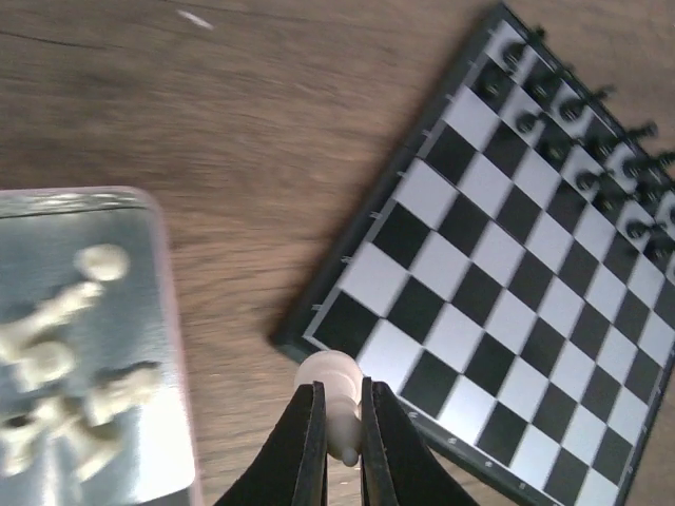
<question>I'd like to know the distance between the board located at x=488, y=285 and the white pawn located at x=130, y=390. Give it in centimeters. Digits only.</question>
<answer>21.1</answer>
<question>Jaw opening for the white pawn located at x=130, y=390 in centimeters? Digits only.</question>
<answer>1.5</answer>
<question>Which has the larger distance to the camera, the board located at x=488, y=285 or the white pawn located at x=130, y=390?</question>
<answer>board</answer>
